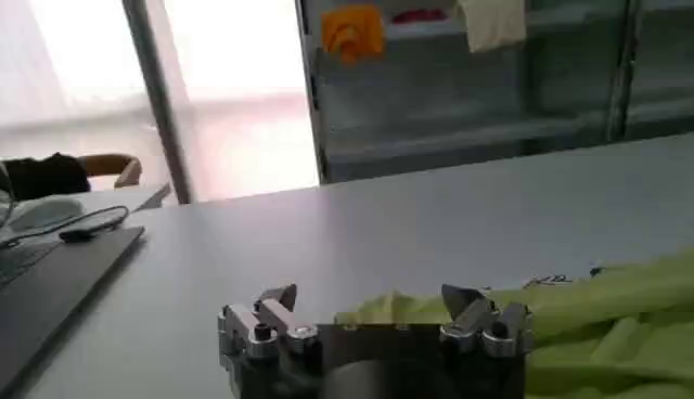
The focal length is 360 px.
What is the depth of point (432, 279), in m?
0.328
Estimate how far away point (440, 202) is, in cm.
50.5
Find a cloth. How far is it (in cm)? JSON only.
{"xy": [352, 28], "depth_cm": 103.5}
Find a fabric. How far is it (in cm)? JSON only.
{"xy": [495, 30], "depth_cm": 109.8}
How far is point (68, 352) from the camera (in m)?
0.286
